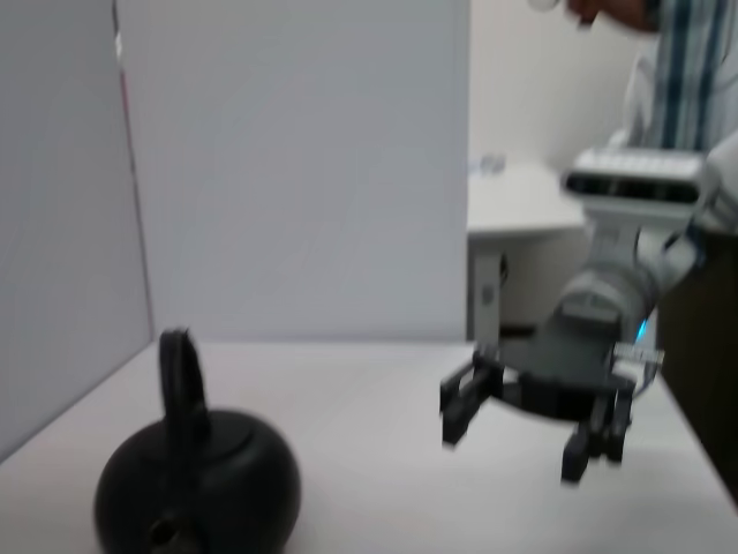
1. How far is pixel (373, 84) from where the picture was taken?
approx. 0.784 meters
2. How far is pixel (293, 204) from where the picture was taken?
approx. 0.841 meters
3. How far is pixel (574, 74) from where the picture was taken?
approx. 2.696 meters
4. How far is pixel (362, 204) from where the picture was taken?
approx. 0.828 meters
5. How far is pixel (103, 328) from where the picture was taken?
approx. 0.790 meters
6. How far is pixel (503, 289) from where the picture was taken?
approx. 2.175 meters
